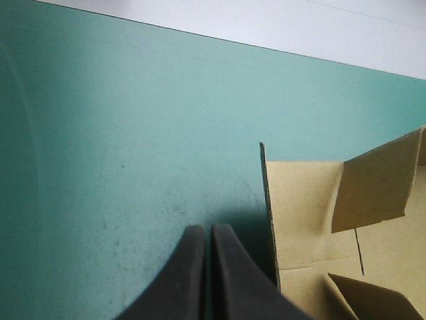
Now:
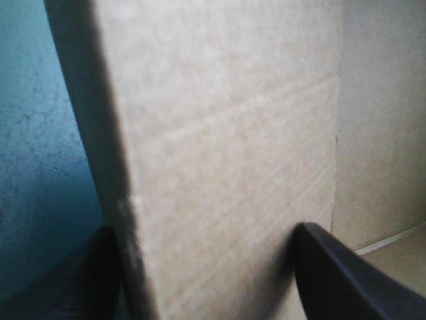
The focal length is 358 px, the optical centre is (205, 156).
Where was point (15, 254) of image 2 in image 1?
out of view
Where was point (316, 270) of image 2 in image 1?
on the gripper
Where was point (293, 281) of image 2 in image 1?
on the gripper
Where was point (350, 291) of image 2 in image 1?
on the gripper
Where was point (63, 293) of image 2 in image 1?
on the gripper
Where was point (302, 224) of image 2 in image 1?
on the gripper
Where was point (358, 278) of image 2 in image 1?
on the gripper
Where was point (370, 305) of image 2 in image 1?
on the gripper
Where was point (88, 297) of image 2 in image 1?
on the gripper
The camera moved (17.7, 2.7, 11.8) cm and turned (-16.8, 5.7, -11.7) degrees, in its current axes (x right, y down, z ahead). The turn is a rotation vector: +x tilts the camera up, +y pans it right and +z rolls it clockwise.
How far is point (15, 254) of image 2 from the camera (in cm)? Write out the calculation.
Match in image 1: out of view, so can't triangulate
Estimated depth ≈ 27.0 cm
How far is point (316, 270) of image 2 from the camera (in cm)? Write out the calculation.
Match in image 1: it moves with the camera, so can't triangulate
Estimated depth ≈ 10.1 cm
